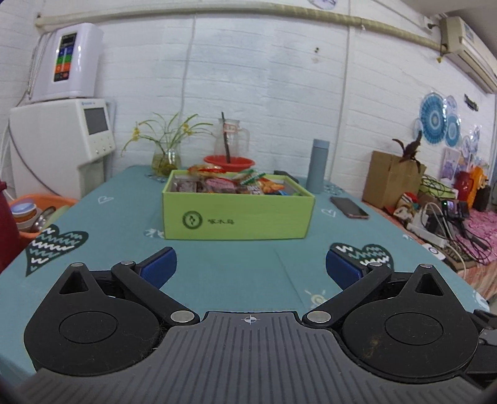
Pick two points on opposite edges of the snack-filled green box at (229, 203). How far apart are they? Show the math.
Actual size ≈ 27.8 cm
Opposite edges: (162, 203), (314, 203)
Size in pixels = 314 - 162 = 152 px
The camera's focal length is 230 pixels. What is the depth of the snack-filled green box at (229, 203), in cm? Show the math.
Depth = focal length * actual size / size in pixels = 230 * 27.8 / 152 = 42.1 cm
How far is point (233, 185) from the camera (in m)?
0.454
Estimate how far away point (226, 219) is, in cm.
40.4
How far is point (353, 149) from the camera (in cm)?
99.3
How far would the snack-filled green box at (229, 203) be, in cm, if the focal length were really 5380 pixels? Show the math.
Depth = focal length * actual size / size in pixels = 5380 * 27.8 / 152 = 984.0 cm
